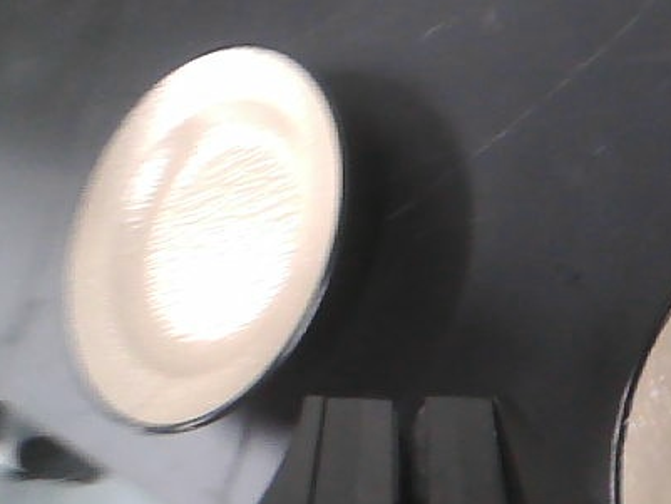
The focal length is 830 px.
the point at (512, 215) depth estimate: 39.4 centimeters.
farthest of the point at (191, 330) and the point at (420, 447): The point at (191, 330).
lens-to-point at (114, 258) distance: 51.5 centimeters.
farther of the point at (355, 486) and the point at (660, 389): The point at (660, 389).
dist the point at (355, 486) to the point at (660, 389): 22.4 centimeters.
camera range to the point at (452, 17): 45.6 centimeters.
